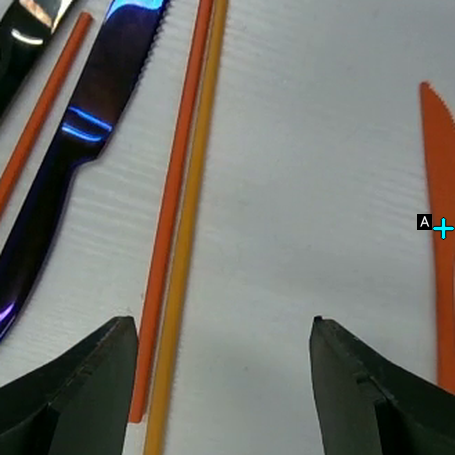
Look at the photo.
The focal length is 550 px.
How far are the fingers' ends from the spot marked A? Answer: 4.2 in.
